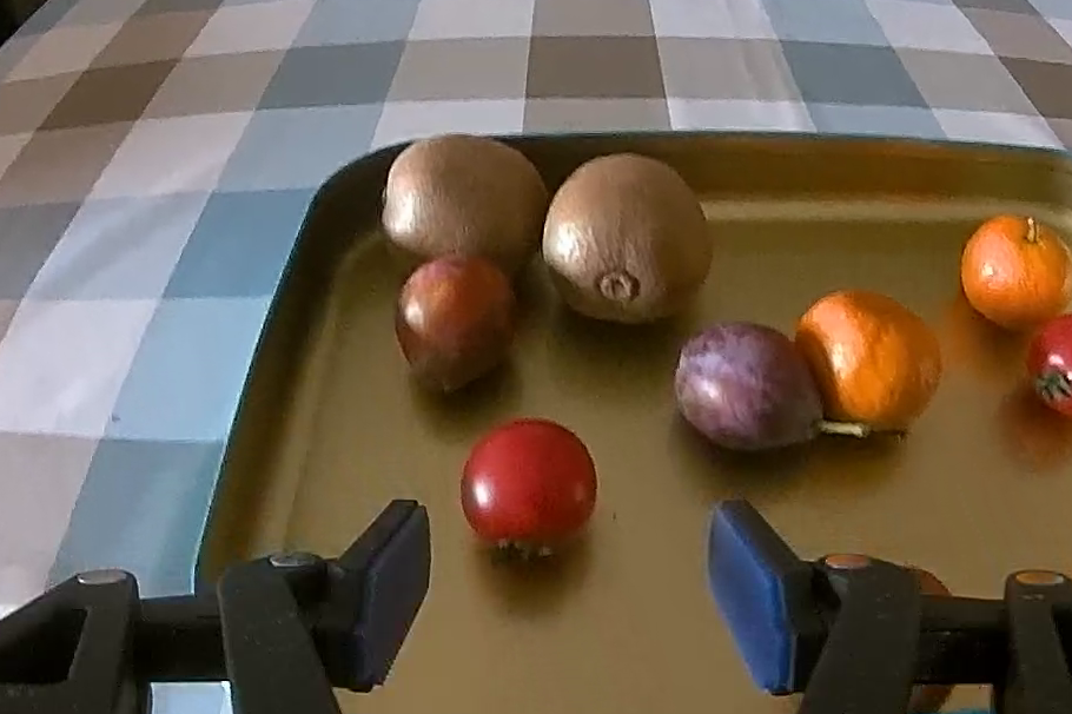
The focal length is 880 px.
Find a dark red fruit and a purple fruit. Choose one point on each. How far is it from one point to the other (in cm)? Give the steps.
Dark red fruit: pixel (454, 322), depth: about 24.9 cm
Purple fruit: pixel (746, 384), depth: about 22.9 cm
Difference across the image: about 8.1 cm
Depth difference = 24.9 - 22.9 = 2.0 cm
Straight-line distance = sqrt(difference across the image^2 + depth difference^2) = sqrt(8.1^2 + 2.0^2) = 8.3 cm
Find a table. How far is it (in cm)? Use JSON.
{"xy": [445, 17], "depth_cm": 45.3}
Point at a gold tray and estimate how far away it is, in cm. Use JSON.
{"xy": [265, 371], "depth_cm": 23.2}
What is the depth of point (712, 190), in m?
0.317
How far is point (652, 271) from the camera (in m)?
0.257
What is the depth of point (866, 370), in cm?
23.0
